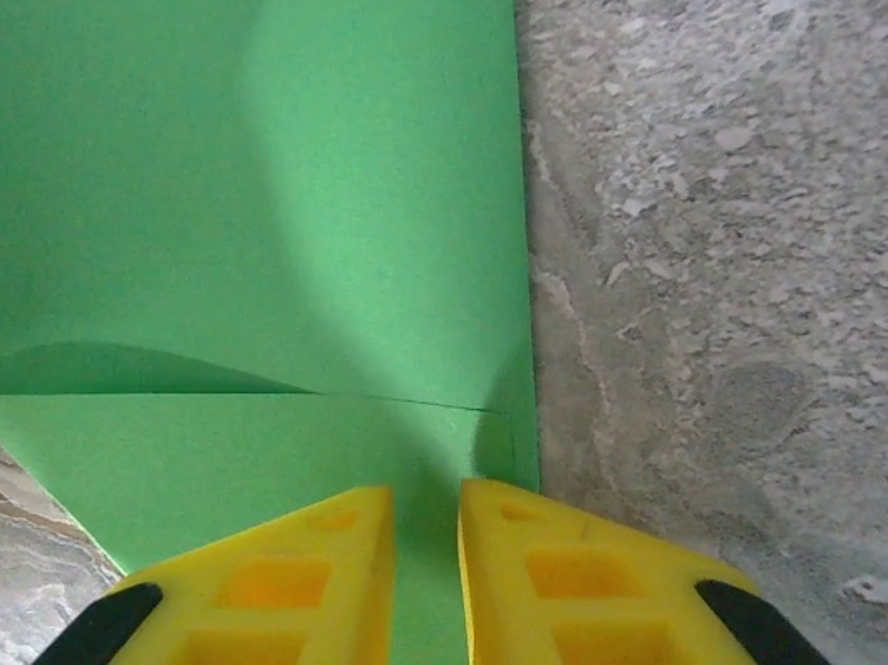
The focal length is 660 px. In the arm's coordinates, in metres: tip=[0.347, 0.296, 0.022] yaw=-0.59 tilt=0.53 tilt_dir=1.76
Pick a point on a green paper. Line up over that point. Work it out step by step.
Green paper: pixel (183, 501)
Where the gripper would land: (437, 506)
Offset right in the picture ≈ -0.047 m
Offset up in the picture ≈ -0.006 m
Picture right, in the arm's axes = (cos(yaw), sin(yaw)) = (cos(-0.59), sin(-0.59)) = (0.831, -0.556)
Picture up, in the arm's axes = (-sin(yaw), cos(yaw)) = (0.556, 0.831)
Move = offset right · picture right + offset up · picture up = -0.047 · (0.831, -0.556) + (-0.006) · (0.556, 0.831) = (-0.042, 0.021) m
Goal = tip + move = (0.347, 0.296) + (-0.042, 0.021) = (0.305, 0.317) m
Distance to move = √((-0.042)² + 0.021²) = 0.047 m
Lined up before moving (within 0.02 m)? 0.047 ≥ 0.02, so no
